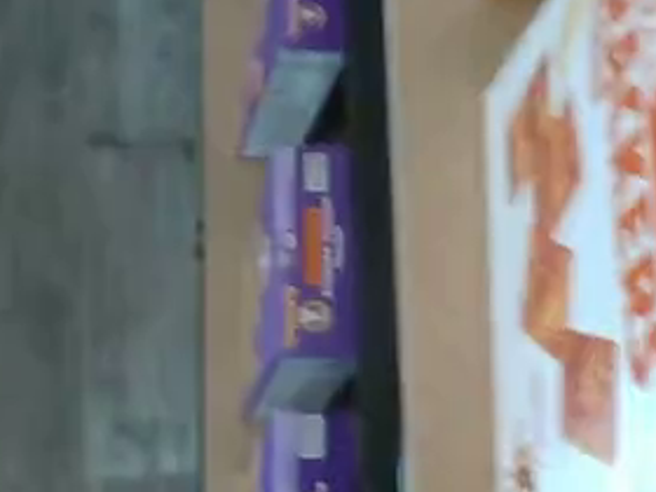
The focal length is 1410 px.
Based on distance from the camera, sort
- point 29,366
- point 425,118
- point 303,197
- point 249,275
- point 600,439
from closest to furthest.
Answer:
point 600,439 < point 425,118 < point 303,197 < point 249,275 < point 29,366

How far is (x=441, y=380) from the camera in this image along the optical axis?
38.9cm

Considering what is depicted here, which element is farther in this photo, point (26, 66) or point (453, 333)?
point (26, 66)

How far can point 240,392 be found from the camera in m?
1.031

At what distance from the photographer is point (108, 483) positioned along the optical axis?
107.1cm

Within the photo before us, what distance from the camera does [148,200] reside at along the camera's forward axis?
44.98 inches

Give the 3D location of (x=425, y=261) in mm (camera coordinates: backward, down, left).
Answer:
(-401, 4, -27)

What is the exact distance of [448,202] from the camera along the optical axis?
407 mm

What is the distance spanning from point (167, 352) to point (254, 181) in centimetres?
14.5

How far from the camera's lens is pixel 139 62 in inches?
46.43

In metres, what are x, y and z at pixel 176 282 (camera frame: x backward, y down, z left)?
(-1.125, 0.028, 0.116)

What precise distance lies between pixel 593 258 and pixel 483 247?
0.100 m

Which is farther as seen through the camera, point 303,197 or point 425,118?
point 303,197

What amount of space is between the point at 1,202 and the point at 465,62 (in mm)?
760

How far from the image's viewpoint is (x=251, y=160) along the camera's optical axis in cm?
109.7

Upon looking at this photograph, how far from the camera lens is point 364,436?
431 millimetres

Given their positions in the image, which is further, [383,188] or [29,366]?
[29,366]

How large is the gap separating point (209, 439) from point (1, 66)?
354mm

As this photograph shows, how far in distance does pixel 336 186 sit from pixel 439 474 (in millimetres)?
514

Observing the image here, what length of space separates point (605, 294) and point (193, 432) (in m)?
0.820

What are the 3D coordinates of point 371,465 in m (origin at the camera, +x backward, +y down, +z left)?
(-0.428, 0.065, -0.013)

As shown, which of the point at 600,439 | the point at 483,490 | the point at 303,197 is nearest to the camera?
the point at 600,439

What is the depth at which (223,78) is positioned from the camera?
1.121m
